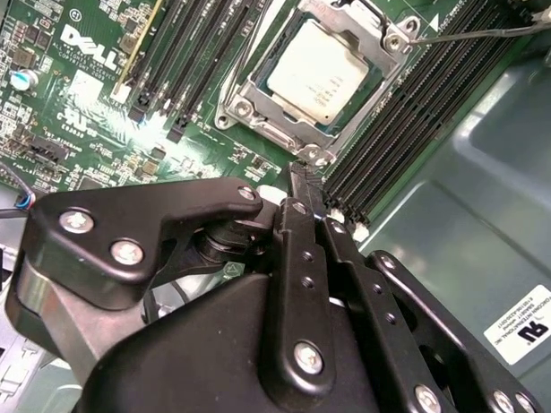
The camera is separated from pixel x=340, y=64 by 179 mm.
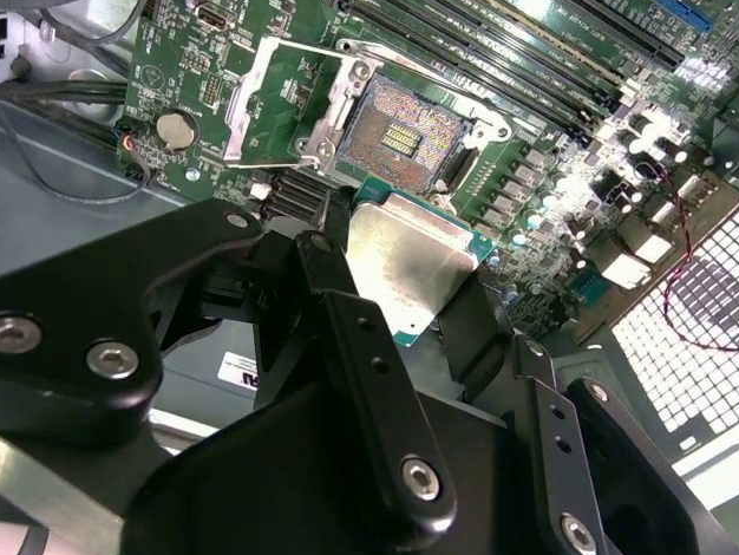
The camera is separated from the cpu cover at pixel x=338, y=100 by 240 mm.
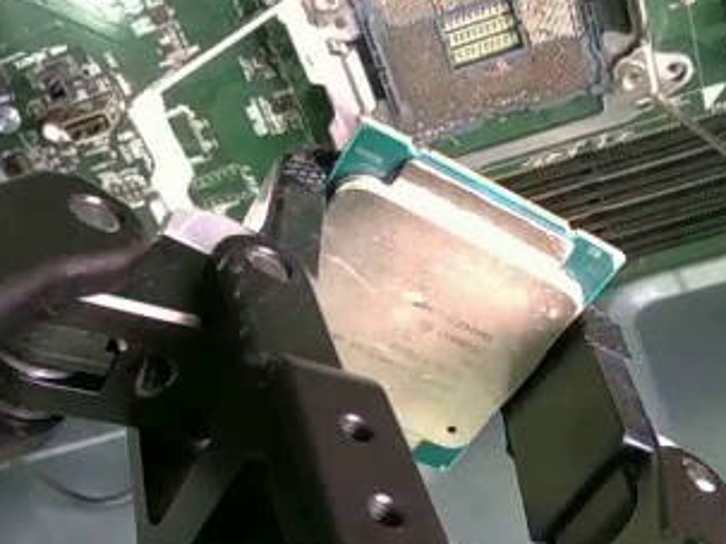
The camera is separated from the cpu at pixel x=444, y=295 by 148 mm.
